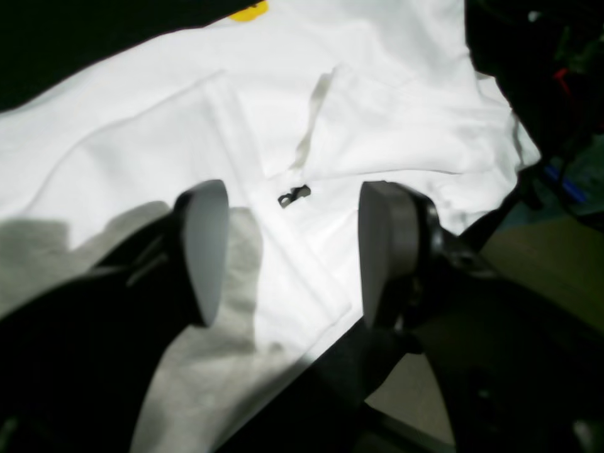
In camera coordinates, point (404, 236) has a depth of eight centimetres.
The distance from the camera to point (146, 246) is eight centimetres.
The actual distance between point (326, 111) and point (146, 246) is close to eighteen centimetres.
Of point (226, 17) and point (180, 412), the one nearer the lens is point (180, 412).
From the lens, point (326, 111) is about twenty-two centimetres away.
Relative to the camera, point (7, 219) sits at a depth of fifteen centimetres.
Point (17, 73) is at a depth of sixteen centimetres.
